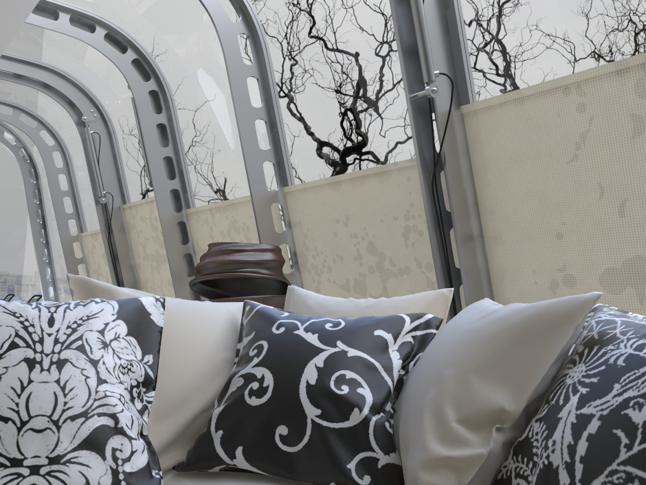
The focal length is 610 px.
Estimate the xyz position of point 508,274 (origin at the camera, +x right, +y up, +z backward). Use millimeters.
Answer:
(915, -160, -3010)

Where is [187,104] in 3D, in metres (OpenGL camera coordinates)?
(-1.17, 1.18, -5.27)

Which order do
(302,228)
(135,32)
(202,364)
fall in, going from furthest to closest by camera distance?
(135,32)
(302,228)
(202,364)

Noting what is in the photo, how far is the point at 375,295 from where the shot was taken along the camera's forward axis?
12.4ft

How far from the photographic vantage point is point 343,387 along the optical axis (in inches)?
56.2

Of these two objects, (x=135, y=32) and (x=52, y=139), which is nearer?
(x=135, y=32)

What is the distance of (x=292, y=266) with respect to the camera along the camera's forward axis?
4.39 m

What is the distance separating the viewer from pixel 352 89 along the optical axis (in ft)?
12.1

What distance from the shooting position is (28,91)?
7.04 meters

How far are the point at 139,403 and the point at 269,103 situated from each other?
10.5 feet

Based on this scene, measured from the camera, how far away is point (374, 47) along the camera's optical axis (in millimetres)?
3495

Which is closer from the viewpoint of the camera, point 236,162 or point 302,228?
point 302,228

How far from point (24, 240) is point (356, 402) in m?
9.11

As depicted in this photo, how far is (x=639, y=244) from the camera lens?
8.20 feet

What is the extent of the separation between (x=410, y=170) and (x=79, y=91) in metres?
4.51

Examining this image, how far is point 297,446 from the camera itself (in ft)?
4.54

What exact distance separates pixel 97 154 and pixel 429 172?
461 cm

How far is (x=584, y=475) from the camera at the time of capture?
3.17ft

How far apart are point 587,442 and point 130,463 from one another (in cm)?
87

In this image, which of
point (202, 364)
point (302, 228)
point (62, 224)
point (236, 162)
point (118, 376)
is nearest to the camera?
point (118, 376)

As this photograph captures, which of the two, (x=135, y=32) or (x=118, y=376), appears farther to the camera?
(x=135, y=32)

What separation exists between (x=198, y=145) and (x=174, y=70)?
2.22 feet

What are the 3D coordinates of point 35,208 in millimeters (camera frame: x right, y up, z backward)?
(-4280, 501, -9067)
